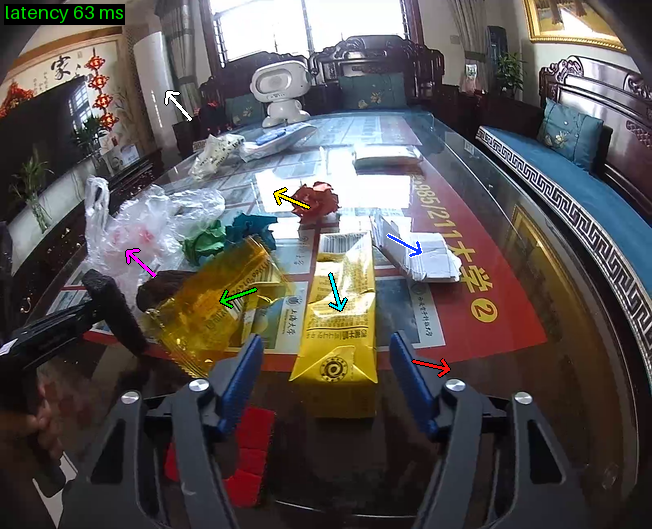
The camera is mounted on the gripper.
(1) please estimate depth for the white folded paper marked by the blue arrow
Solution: approx. 20 cm
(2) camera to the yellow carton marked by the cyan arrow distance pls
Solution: approx. 12 cm
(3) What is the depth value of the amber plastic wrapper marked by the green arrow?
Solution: approx. 14 cm
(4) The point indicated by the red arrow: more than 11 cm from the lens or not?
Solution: yes
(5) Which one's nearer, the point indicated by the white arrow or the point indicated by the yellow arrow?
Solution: the point indicated by the yellow arrow
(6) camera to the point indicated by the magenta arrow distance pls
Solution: approx. 17 cm
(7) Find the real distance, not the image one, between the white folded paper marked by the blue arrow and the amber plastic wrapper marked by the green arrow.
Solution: approx. 16 cm
